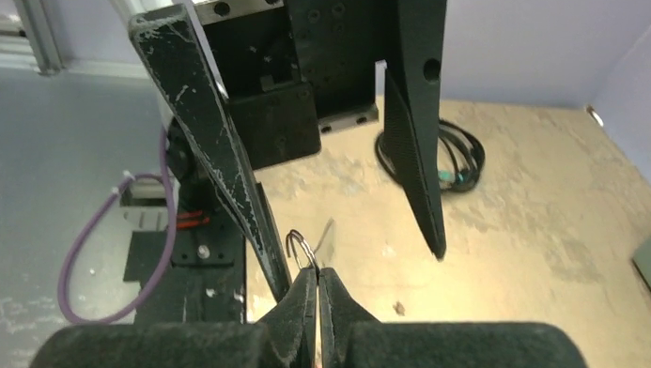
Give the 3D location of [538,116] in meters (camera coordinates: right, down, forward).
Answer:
(0.424, -0.134, 0.808)

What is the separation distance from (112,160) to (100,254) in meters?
0.148

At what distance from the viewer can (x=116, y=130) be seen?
0.578m

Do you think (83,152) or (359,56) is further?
(83,152)

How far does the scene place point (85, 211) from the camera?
18.94 inches

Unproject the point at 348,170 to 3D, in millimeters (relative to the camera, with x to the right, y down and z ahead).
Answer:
(35, -20, 612)

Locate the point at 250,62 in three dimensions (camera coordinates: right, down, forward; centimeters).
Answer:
(-3.1, -5.1, 17.0)

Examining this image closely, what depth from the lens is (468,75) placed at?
785 millimetres

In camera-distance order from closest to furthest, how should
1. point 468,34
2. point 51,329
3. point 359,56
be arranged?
1. point 359,56
2. point 51,329
3. point 468,34

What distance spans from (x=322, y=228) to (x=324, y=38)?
386 mm

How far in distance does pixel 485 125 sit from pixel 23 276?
28.58 inches

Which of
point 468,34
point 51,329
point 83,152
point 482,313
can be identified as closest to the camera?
point 51,329

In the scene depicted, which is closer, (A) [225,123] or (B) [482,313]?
(A) [225,123]

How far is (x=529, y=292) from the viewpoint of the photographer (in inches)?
20.46

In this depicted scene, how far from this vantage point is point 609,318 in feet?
1.688

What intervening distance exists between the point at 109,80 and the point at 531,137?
29.16 inches

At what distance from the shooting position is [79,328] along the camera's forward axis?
0.033m

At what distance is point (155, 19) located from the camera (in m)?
0.137

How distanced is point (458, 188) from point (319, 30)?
491 mm

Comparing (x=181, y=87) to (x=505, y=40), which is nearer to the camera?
(x=181, y=87)

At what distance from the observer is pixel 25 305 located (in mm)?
398

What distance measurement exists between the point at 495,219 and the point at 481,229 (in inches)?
1.40

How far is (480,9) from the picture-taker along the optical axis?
687 mm
